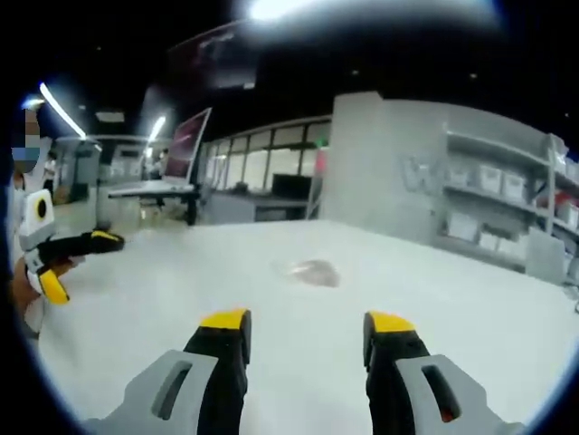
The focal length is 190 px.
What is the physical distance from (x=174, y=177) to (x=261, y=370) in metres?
0.640

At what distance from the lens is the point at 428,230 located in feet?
7.491

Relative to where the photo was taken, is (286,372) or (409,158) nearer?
(286,372)

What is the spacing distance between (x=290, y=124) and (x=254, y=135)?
1114 mm

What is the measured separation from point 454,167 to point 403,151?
3.019 feet

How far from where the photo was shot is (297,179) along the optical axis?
3.117 m

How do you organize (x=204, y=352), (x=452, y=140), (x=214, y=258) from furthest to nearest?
1. (x=452, y=140)
2. (x=214, y=258)
3. (x=204, y=352)

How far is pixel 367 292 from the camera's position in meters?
0.326

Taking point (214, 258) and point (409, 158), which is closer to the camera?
point (214, 258)

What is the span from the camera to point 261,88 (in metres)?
2.979

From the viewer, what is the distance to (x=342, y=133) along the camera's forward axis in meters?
2.880

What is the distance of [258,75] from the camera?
40.5 cm

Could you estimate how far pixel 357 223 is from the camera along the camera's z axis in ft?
9.557

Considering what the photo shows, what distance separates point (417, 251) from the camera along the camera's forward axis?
0.680m

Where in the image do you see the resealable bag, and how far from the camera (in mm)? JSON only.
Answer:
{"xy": [310, 272], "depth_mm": 370}

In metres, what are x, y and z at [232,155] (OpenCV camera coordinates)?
(-1.897, -1.911, 4.833)

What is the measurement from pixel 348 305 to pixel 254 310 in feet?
0.472

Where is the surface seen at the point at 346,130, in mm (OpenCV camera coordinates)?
(748, -1555, 2833)
